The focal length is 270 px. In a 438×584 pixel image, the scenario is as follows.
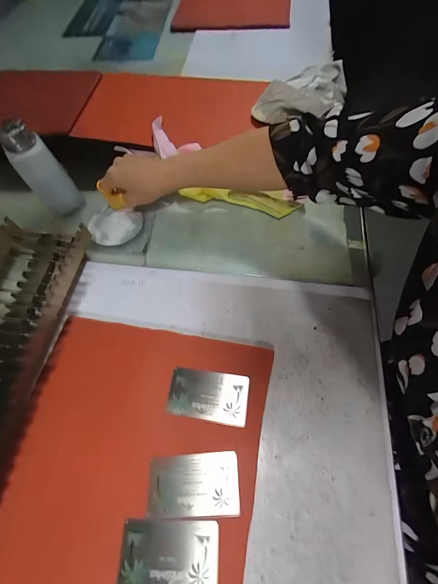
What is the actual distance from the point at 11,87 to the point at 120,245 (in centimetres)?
62.6

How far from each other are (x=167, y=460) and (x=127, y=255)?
0.276 meters

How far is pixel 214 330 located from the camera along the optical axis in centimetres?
33.2

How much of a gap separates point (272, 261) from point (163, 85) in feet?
1.588

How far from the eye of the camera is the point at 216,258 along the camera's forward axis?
0.386 m

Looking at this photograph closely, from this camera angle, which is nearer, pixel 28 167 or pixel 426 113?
pixel 426 113

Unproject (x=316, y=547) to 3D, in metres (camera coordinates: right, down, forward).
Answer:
(0.089, 0.231, 0.232)

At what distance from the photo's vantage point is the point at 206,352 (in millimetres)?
315

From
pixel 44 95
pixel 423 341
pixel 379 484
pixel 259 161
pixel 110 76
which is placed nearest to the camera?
pixel 423 341

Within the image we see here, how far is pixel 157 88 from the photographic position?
59.1 cm

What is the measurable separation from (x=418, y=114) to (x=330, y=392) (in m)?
0.267

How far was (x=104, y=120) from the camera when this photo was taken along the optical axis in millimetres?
728

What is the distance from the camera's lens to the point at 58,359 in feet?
1.061

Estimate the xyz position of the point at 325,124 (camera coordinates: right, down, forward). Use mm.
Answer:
(110, -172, 272)

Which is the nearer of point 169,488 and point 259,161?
point 169,488

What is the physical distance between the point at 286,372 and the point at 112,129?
0.800 metres

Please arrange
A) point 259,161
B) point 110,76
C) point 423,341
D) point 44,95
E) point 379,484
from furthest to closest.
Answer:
point 44,95 > point 110,76 > point 259,161 > point 379,484 > point 423,341

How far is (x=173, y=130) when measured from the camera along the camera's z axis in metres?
0.716

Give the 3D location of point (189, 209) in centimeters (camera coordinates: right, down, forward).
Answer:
(-4.6, -13.4, 43.8)

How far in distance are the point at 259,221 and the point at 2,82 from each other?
75.8 centimetres

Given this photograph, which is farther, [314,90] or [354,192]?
[314,90]

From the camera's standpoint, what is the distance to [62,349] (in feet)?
1.072

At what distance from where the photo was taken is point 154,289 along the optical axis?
369 mm
